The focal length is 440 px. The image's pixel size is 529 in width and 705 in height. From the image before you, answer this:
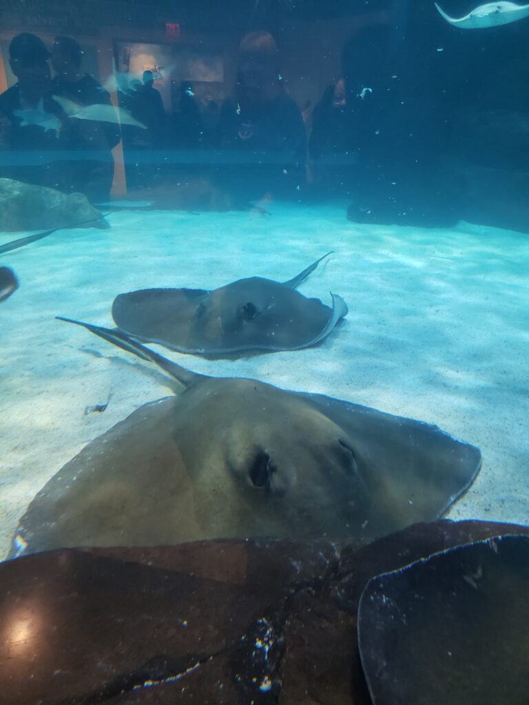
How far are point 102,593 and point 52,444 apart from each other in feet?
7.25

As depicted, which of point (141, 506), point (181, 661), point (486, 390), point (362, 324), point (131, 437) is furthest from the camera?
point (362, 324)

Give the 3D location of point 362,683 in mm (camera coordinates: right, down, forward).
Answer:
(238, 802, 1055)

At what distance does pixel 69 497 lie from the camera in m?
2.26

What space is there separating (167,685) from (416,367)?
394 centimetres

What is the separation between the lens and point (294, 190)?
17.9 meters

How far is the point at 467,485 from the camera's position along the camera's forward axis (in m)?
2.46

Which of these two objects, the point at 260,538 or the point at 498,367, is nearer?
the point at 260,538

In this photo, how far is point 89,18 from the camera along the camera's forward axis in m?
14.8

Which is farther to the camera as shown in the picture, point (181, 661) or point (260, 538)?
point (260, 538)

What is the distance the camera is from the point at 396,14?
15.8 metres

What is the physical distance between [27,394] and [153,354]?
1312 millimetres

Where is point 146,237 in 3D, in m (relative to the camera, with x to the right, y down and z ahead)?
(-2.92, -2.85, 10.75)

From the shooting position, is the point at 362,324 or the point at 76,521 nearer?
the point at 76,521

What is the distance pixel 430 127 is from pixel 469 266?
826 cm

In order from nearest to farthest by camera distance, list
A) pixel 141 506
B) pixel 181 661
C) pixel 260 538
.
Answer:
pixel 181 661
pixel 260 538
pixel 141 506

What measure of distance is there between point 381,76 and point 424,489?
17373mm

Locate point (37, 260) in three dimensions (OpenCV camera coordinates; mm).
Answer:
(-4495, -1821, 8617)

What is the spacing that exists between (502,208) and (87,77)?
538 inches

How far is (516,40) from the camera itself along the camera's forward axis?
1286cm

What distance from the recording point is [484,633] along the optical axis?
1140 millimetres

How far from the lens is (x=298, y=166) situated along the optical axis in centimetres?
1723

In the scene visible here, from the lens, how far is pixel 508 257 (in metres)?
9.94
